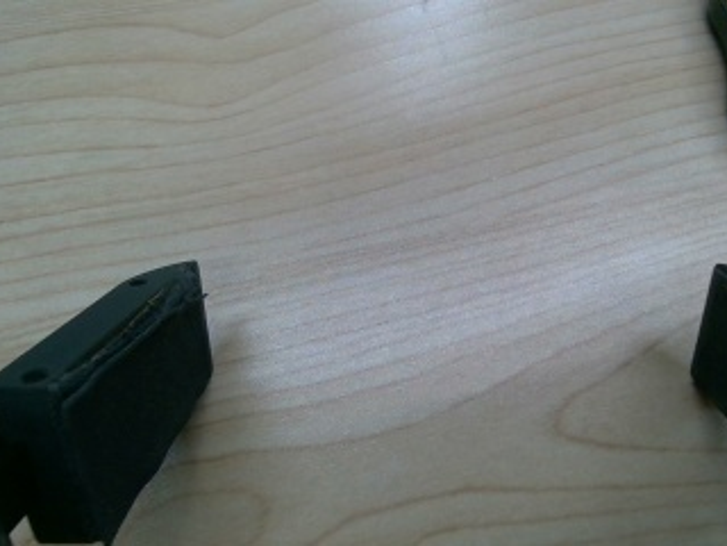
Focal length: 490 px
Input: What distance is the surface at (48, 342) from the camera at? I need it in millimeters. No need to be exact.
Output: 66 mm
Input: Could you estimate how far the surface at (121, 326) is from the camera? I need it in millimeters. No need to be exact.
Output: 69 mm
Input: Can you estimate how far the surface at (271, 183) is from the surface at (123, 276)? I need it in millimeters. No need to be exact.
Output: 38 mm
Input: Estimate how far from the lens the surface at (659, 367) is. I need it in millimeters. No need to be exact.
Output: 92 mm
